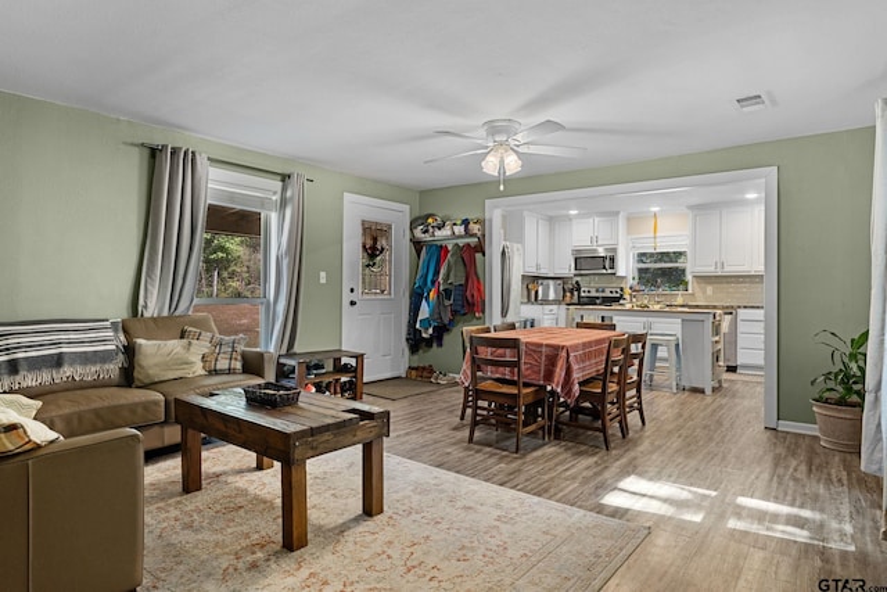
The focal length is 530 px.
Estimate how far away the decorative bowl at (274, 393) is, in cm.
270.3
